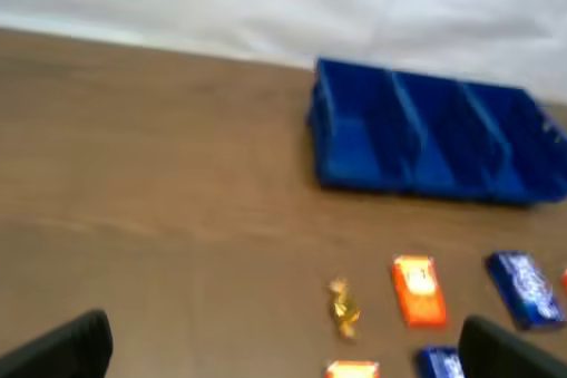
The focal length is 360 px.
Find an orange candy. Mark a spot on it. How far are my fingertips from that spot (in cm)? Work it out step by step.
Where the fingertips would meet: pixel (278, 335), depth ≈ 9.6 cm
Orange candy: pixel (420, 294), depth ≈ 33.5 cm
Ahead = object depth − fingertip depth = 33.5 − 9.6 = 23.9 cm
Right of the fingertips ≈ 13.3 cm
Down from the fingertips ≈ 5.1 cm
Total distance = √(ahead² + right² + down²) = √(23.9² + 13.3² + 5.1²) = 27.8 cm
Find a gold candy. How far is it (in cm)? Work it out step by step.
Pixel: (345, 310)
Edges: (335, 279), (355, 338)
Apparent span = √((355 − 335)² + (338 − 279)²) = 62 px
Real span ≈ 5.3 cm
Depth = focal length × real span / apparent span = 360 × 5.3 / 62 = 30.8 cm
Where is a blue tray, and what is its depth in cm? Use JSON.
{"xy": [420, 134], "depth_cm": 37.1}
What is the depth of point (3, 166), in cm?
35.3
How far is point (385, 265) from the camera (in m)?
0.355
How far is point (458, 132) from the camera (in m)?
0.451
